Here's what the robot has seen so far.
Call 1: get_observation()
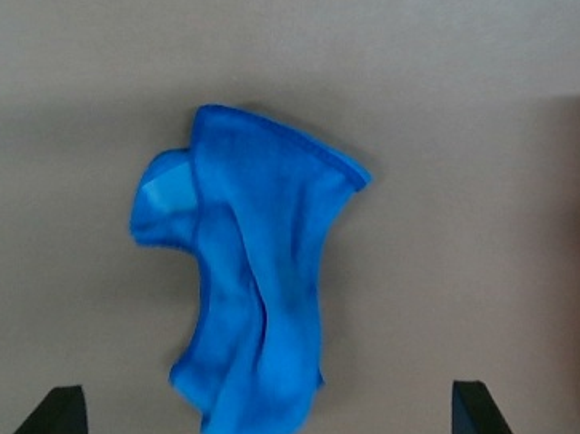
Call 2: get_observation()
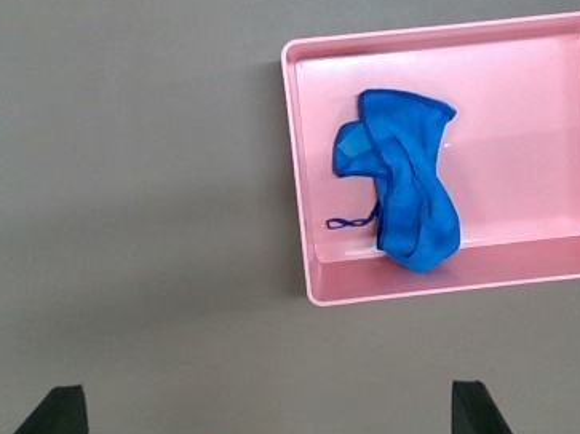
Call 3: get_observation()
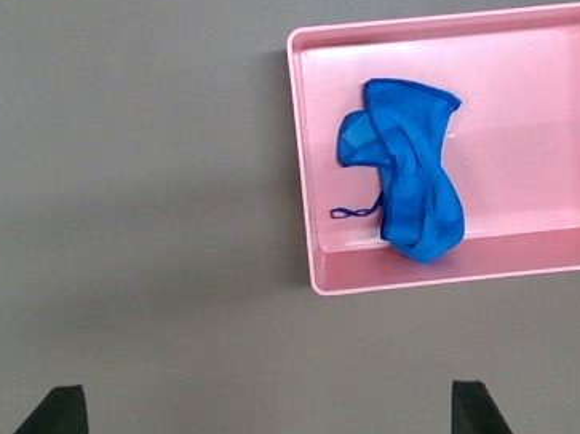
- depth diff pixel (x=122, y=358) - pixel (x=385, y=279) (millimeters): 115
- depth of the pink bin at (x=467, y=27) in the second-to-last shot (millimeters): 526
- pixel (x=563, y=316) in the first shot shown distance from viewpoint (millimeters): 347
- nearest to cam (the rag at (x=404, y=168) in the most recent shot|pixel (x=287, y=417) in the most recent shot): rag at (x=404, y=168) in the most recent shot
